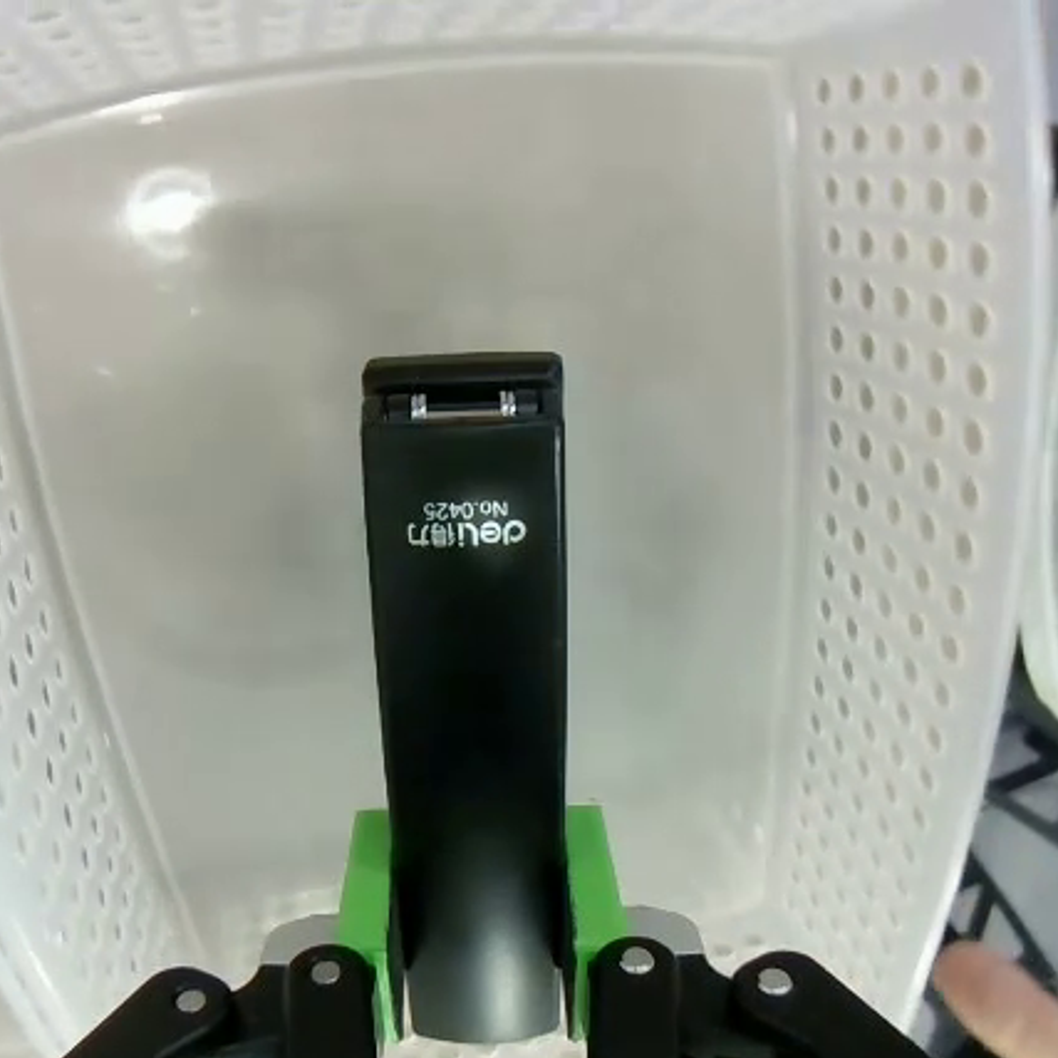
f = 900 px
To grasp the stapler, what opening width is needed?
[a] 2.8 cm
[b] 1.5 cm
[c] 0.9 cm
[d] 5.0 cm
[a]
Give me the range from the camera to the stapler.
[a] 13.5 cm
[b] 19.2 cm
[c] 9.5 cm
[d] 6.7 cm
[a]
